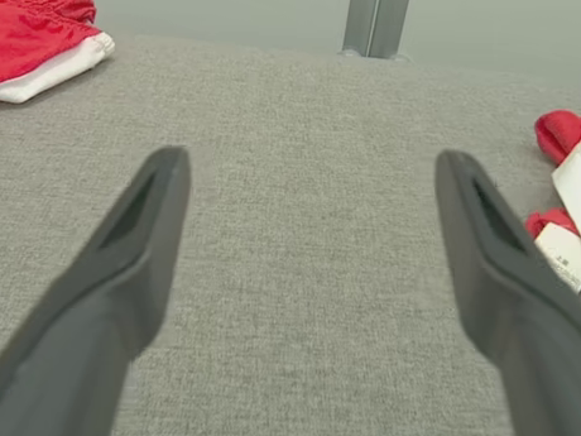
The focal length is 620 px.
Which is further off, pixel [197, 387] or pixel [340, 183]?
Pixel [340, 183]

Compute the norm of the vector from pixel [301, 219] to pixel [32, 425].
0.228 metres

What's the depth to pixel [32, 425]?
0.063 metres

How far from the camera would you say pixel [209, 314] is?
0.244 metres

